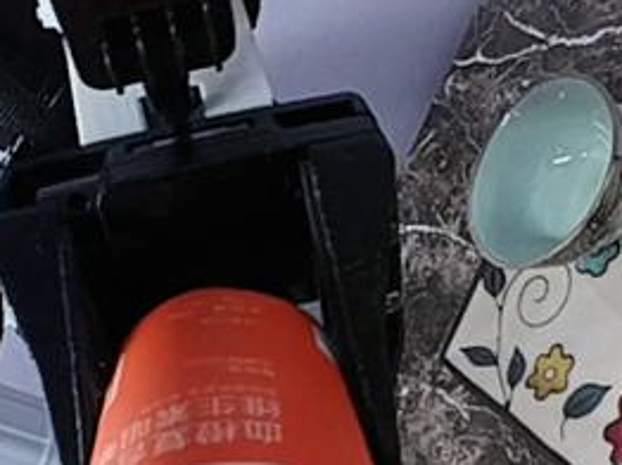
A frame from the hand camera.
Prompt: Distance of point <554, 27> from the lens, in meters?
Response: 0.612 meters

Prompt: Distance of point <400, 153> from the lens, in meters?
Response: 0.790 meters

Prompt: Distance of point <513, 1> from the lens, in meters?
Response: 0.675 meters

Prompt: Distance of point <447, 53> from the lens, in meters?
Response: 0.792 meters

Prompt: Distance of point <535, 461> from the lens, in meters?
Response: 0.460 meters

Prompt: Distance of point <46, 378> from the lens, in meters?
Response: 0.159 meters

